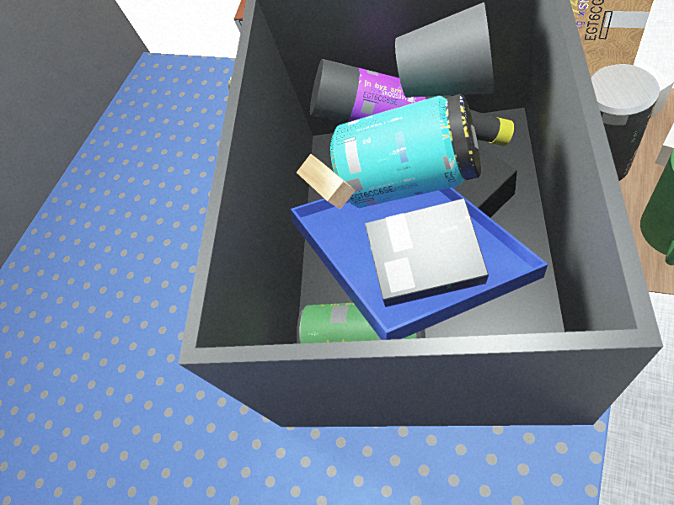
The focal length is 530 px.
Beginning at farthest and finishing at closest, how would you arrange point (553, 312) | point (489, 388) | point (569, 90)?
point (553, 312) → point (569, 90) → point (489, 388)

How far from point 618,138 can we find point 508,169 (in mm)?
109

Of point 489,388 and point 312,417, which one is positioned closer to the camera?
point 489,388

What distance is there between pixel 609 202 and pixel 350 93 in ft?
0.975

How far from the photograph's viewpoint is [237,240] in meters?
0.450

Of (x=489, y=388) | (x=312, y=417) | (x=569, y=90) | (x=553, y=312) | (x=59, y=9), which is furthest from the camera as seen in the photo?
(x=59, y=9)

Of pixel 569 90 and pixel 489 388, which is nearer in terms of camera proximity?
pixel 489 388

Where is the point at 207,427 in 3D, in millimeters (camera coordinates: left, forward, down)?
(139, 570, 188)

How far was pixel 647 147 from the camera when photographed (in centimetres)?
60.6

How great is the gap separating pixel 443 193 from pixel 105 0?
0.644 meters

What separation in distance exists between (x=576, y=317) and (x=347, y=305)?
0.211 metres

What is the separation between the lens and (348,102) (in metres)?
0.557

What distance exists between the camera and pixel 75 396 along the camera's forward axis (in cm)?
62.7

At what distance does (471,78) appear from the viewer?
502 millimetres

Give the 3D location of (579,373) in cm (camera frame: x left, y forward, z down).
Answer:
(-15.8, 34.6, 7.9)

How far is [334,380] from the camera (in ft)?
1.256

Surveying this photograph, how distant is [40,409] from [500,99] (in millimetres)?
672

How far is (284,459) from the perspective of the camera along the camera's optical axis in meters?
0.535

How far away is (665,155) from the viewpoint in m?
0.576

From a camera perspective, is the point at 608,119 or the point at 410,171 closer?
the point at 410,171

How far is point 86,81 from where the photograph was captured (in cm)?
83.1

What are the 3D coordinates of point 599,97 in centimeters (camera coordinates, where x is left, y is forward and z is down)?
(-25.1, 50.6, -14.9)

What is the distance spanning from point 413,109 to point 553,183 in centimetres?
16.3
